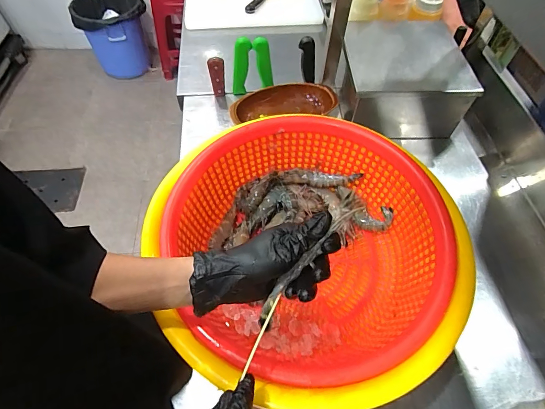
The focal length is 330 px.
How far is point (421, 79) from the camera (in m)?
0.66
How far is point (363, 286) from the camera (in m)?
0.42
